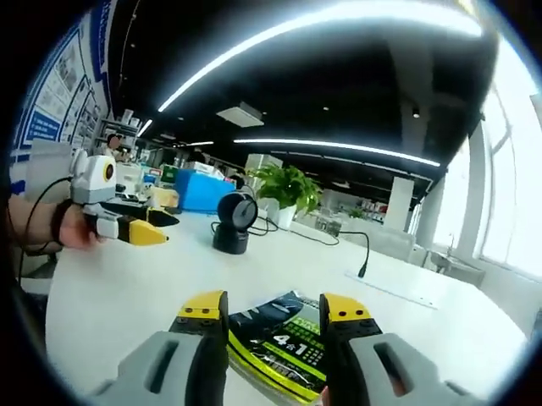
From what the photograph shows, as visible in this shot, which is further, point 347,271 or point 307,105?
point 307,105

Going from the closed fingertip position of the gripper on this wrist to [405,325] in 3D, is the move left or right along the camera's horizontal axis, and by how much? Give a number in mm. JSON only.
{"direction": "right", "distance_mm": 207}

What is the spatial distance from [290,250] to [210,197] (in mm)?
372

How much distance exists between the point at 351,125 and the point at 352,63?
160.8cm

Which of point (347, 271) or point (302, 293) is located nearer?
point (302, 293)

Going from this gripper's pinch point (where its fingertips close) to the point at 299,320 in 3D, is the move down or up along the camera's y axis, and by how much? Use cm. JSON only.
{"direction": "down", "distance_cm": 7.3}

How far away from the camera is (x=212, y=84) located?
2.71m

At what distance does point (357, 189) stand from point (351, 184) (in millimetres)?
270

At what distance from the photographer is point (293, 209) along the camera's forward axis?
905 mm

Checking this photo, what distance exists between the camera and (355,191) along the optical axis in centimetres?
528.1

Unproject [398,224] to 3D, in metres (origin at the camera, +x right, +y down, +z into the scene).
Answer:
(3.393, 0.449, 4.407)

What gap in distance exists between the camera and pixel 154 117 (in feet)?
14.21

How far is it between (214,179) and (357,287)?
1.956 feet

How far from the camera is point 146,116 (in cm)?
423.4

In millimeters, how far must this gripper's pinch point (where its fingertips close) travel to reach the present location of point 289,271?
259

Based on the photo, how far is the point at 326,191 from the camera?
5526 millimetres

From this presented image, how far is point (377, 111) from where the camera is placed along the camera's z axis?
7.710 feet

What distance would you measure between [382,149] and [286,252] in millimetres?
3898

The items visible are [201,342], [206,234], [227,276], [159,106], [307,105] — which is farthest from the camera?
[159,106]

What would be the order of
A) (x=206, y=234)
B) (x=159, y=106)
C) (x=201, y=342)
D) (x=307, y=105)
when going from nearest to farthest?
(x=201, y=342) < (x=206, y=234) < (x=307, y=105) < (x=159, y=106)

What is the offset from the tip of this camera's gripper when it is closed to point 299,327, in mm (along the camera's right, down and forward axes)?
(8, 73, 36)

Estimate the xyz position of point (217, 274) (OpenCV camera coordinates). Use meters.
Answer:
(-0.105, 0.108, 0.269)

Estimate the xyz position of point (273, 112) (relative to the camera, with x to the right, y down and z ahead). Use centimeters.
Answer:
(-15.7, -209.4, 347.2)

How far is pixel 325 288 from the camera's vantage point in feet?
1.07

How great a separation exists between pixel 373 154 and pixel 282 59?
3229 millimetres

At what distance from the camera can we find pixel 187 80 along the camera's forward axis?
2365 mm

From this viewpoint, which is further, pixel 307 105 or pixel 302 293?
pixel 307 105
